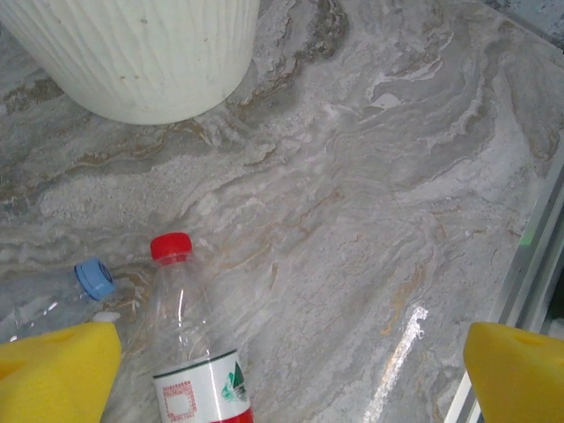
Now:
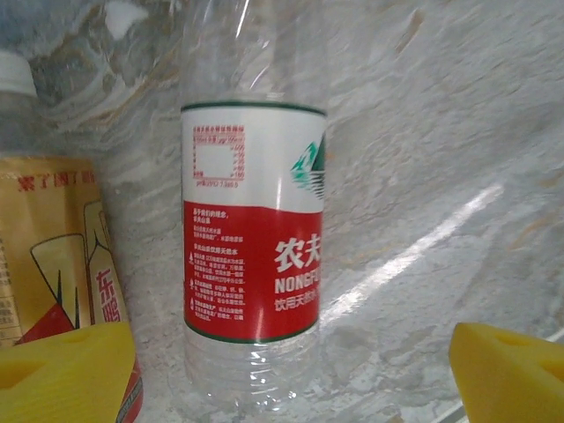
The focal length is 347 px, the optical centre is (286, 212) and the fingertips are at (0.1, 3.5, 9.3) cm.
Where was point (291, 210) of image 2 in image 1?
[228, 417]
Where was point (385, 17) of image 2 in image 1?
[257, 271]
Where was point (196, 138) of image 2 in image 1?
[165, 394]
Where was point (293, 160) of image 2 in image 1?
[221, 388]
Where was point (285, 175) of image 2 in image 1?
[219, 398]
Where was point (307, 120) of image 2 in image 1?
[223, 362]
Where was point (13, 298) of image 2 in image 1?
out of view
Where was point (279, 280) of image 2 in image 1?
out of view
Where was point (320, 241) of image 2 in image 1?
out of view
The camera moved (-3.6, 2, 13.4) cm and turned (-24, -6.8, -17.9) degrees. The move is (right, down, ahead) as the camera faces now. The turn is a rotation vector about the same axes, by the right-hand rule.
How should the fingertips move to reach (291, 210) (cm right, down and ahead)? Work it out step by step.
Same point in image 1: (228, 417)
Lens distortion: small
Corrected for the turn = (228, 417) rotated by (24, 6.8, 17.9) degrees = (243, 235)
Parallax in x = 243 - 291 = -48 px
Pixels from centre = 243 - 286 = -43 px
Depth = (focal length * move right - pixels from centre * move ahead) / parallax = (347 * (-3.6) - (-43) * 13.4) / (-48) = (-1249.2 - (-576.2)) / (-48) = -673 / (-48) = 14.0 cm
Right of the camera = (x - centre x) * depth / focal length = (291 - 286) * 14.0 / 347 = 0.2 cm
Down from the camera = (y - centre y) * depth / focal length = (210 - 212) * 14.0 / 347 = -0.1 cm
From the fingertips = (right, down, depth) - fingertips = (0.2, -0.1, 14.0) - (0.1, 3.5, 9.3) = (0.1, -3.6, 4.7) cm
Between the fingers? no
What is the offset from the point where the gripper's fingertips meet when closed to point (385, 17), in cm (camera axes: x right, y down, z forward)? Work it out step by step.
Same point in image 1: (257, 271)
Lens distortion: small
Corrected for the turn = (257, 271) rotated by (24, 6.8, 17.9) degrees = (304, 120)
Parallax in y = 120 - 17 = 103 px
Pixels from centre = 120 - 212 = -92 px
Depth = (focal length * move down - pixels from centre * move ahead) / parallax = (347 * 2 - (-92) * 13.4) / 103 = (694 - (-1232.8)) / 103 = 1926.8 / 103 = 18.7 cm
Right of the camera ≈ 5.4 cm
Down from the camera ≈ -10.7 cm
From the fingertips = (right, down, depth) - fingertips = (5.4, -10.7, 18.7) - (0.1, 3.5, 9.3) = (5.3, -14.2, 9.4) cm
Between the fingers? no
